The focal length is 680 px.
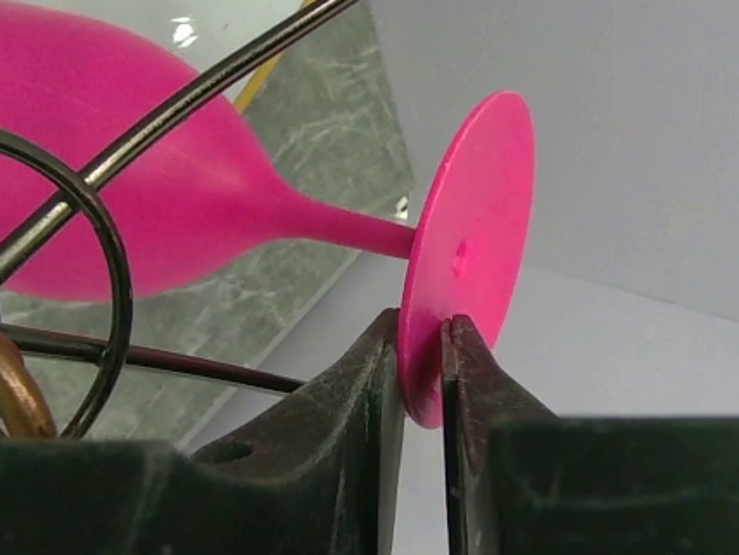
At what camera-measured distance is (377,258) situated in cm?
73.3

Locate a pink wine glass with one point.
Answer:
(189, 185)

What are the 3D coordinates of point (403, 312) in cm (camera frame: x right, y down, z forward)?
(0.6, 0.6, 12.7)

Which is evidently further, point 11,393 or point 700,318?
point 700,318

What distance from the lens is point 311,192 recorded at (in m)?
0.61

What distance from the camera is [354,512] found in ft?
0.30

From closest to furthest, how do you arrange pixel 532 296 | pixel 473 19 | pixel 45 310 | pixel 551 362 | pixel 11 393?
pixel 11 393 → pixel 45 310 → pixel 473 19 → pixel 551 362 → pixel 532 296

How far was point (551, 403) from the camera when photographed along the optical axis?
55.9 cm

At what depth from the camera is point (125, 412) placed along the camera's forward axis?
516 millimetres

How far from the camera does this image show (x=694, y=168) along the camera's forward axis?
501 millimetres

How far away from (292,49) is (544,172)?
24.1cm

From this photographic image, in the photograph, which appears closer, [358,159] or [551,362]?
[551,362]

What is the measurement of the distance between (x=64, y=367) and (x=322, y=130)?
10.82 inches

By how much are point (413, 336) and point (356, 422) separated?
0.04m

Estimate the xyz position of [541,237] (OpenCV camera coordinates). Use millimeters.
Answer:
(167, -38, 645)

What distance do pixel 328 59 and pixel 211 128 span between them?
0.44m

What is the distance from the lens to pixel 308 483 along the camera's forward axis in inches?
2.60

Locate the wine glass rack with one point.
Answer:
(49, 203)

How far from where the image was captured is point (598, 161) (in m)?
0.55
